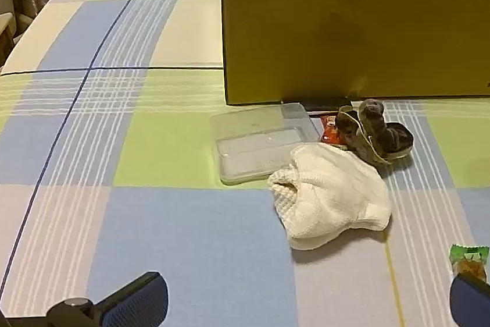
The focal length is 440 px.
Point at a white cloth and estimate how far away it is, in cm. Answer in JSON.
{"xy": [326, 194], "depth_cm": 29.0}
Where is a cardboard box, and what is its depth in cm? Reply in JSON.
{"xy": [358, 7], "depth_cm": 35.1}
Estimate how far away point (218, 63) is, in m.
0.460
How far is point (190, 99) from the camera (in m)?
0.415
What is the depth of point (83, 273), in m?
0.276
